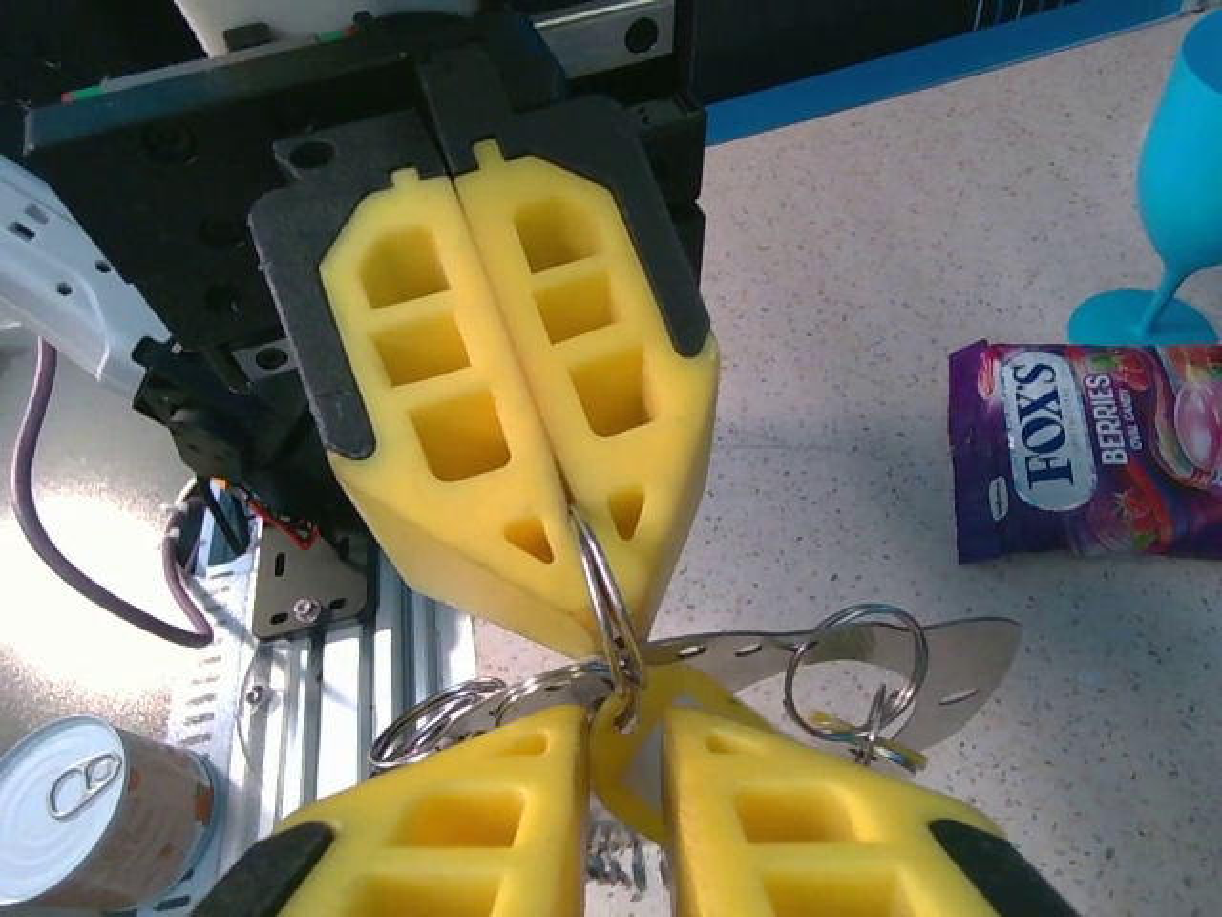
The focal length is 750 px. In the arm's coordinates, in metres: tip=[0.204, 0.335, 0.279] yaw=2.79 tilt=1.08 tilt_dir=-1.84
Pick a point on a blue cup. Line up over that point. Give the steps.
Blue cup: pixel (1180, 153)
Going straight down, the gripper lands at: (633, 758)
Gap right in the image ≈ 0.220 m
Gap up in the image ≈ 0.262 m
Image right, in the arm's axes = (cos(yaw), sin(yaw)) = (cos(2.79), sin(2.79)) = (-0.939, 0.344)
Image up, in the arm's axes = (-sin(yaw), cos(yaw)) = (-0.344, -0.939)
Move = gap right · image right + gap up · image up = 0.220 · (-0.939, 0.344) + 0.262 · (-0.344, -0.939) = (-0.297, -0.170) m
Target = tip + move = (0.204, 0.335) + (-0.297, -0.170) = (-0.093, 0.165) m
Length of the move = √((-0.297)² + (-0.170)²) = 0.342 m
Lined up already (within 0.02 m)? 0.342 ≥ 0.02, so no
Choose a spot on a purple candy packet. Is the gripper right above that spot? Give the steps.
Purple candy packet: pixel (1083, 447)
Going straight down, the gripper lands at: (633, 758)
Gap right in the image ≈ 0.192 m
Gap up in the image ≈ 0.190 m
Image right, in the arm's axes = (cos(yaw), sin(yaw)) = (cos(2.79), sin(2.79)) = (-0.939, 0.344)
Image up, in the arm's axes = (-sin(yaw), cos(yaw)) = (-0.344, -0.939)
Move = gap right · image right + gap up · image up = 0.192 · (-0.939, 0.344) + 0.190 · (-0.344, -0.939) = (-0.246, -0.112) m
Target = tip + move = (0.204, 0.335) + (-0.246, -0.112) = (-0.042, 0.223) m
Length of the move = √((-0.246)² + (-0.112)²) = 0.270 m
Lined up (within 0.02 m)? 0.270 ≥ 0.02, so no
